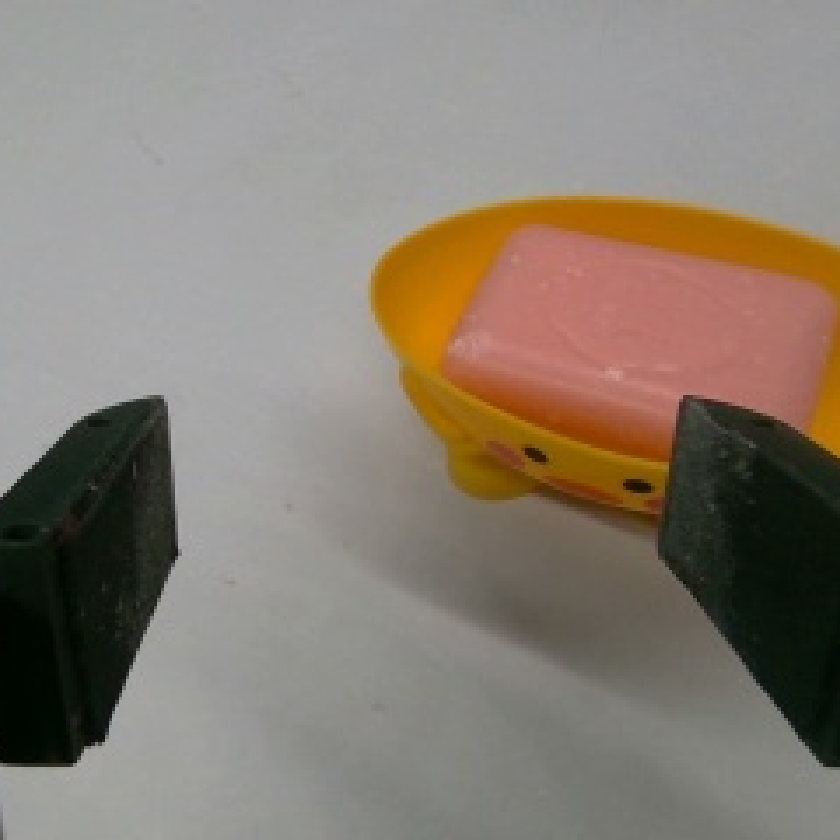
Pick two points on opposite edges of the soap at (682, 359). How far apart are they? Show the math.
Real span ≈ 7.3 cm
Opposite edges: (467, 313), (816, 388)
Apparent span = sqrt((816 - 467)^2 + (388 - 313)^2) = 357 px
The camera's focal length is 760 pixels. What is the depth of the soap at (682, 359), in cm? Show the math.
Depth = focal length * real span / apparent span = 760 * 7.3 / 357 = 15.5 cm
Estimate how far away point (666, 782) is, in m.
0.161
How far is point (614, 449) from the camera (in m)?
0.159
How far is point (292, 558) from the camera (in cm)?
20.9
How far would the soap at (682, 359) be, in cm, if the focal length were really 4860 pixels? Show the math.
Depth = focal length * real span / apparent span = 4860 * 7.3 / 357 = 99.4 cm
